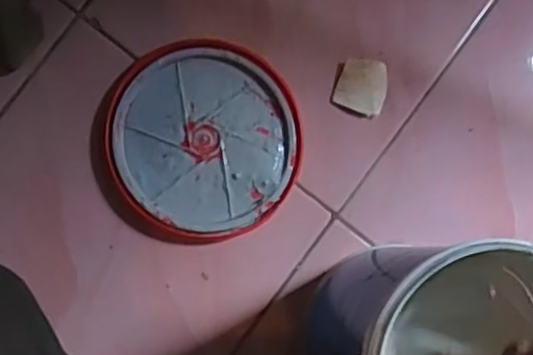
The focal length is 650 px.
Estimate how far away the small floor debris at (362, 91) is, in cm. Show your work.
Edge pixels: (359, 58), (359, 117)
Actual size ≈ 5.5 cm
Size in the image = 117 − 58 = 59 px
Depth = focal length × actual size / size in the image = 650 × 5.5 / 59 = 60.6 cm
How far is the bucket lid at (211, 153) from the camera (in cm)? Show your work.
Edge pixels: (95, 136), (302, 136)
Actual size ≈ 18.8 cm
Size in the image = 302 − 95 = 207 px
Depth = focal length × actual size / size in the image = 650 × 18.8 / 207 = 59.0 cm
